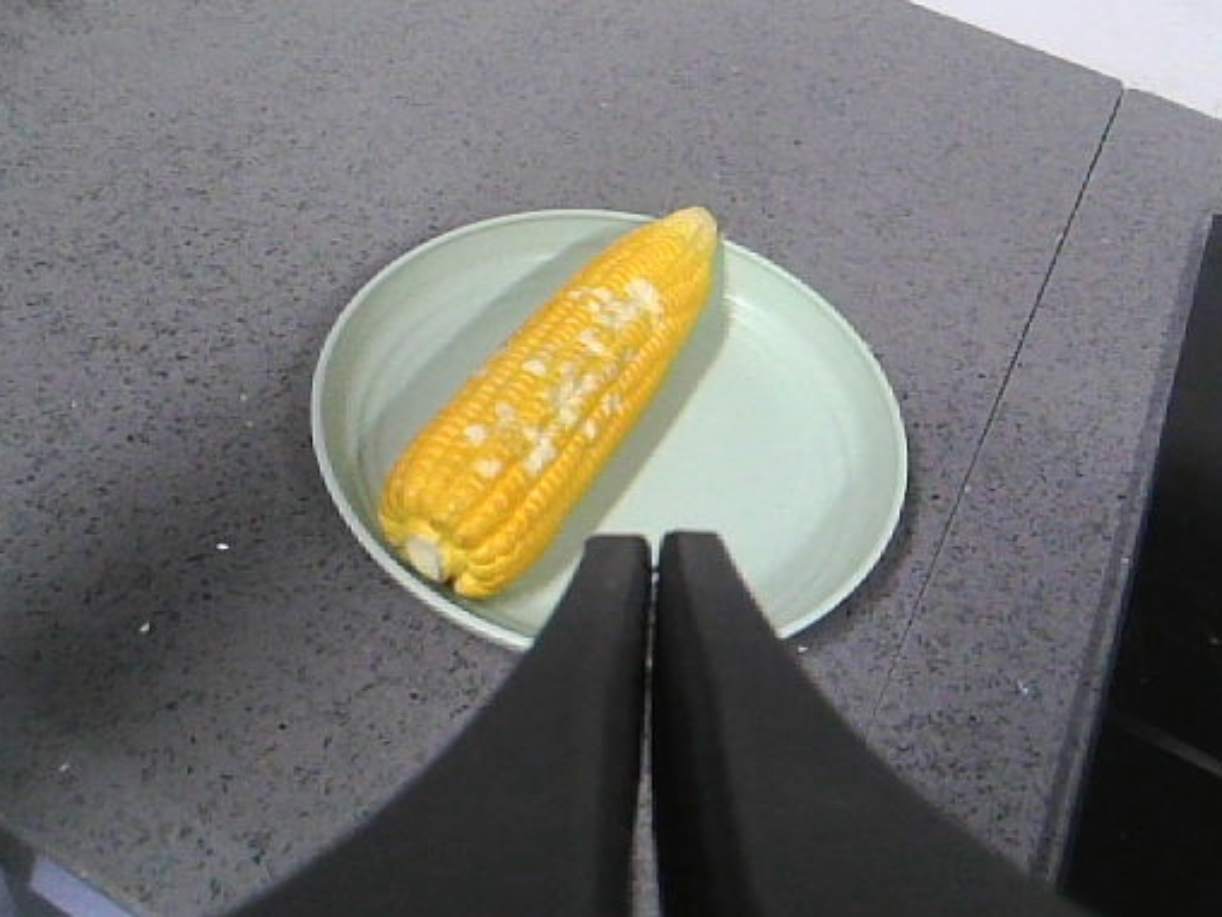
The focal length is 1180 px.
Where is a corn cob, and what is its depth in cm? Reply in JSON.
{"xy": [479, 494], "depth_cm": 33.4}
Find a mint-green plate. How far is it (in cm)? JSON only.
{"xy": [768, 444], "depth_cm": 42.3}
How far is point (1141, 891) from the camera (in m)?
0.331
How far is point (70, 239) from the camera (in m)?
0.446
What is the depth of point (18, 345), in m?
0.406
